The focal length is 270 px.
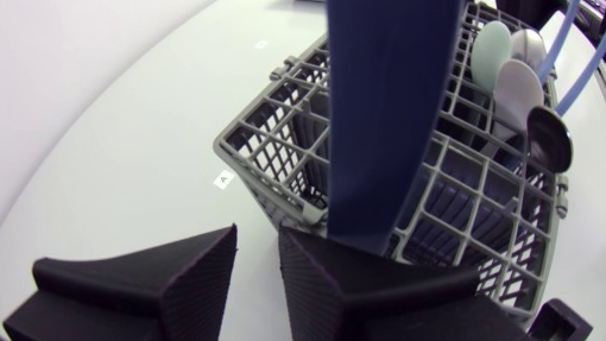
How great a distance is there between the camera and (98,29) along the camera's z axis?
340 millimetres

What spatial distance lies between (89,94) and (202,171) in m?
0.36

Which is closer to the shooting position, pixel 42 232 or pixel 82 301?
pixel 82 301

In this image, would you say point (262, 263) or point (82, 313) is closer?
point (82, 313)

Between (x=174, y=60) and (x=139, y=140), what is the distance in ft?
0.60

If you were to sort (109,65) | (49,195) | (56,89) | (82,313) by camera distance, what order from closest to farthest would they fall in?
(82,313), (49,195), (56,89), (109,65)

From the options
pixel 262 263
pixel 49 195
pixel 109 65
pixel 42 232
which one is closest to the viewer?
pixel 262 263

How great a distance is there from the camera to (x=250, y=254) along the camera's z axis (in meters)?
0.20

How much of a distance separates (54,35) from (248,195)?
452mm

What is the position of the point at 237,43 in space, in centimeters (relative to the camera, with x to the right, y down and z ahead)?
(-10.0, -20.4, 38.7)

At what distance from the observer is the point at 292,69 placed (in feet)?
0.47

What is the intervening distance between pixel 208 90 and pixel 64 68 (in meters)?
0.31

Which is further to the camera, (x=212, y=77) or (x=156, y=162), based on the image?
(x=212, y=77)

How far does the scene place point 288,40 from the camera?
36.6 centimetres

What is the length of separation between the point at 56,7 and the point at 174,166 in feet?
1.27

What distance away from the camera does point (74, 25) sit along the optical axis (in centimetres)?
29.4

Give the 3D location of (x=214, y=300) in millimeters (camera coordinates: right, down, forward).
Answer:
(-26, 40, 73)

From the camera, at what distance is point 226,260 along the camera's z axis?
0.289 feet

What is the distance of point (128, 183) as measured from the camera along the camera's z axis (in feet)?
0.86

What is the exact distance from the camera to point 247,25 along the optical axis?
1.374 feet

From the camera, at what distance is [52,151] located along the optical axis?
33.1 centimetres

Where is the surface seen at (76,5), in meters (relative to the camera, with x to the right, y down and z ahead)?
(-0.385, -0.295, 0.278)

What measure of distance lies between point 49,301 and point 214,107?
30.3 cm
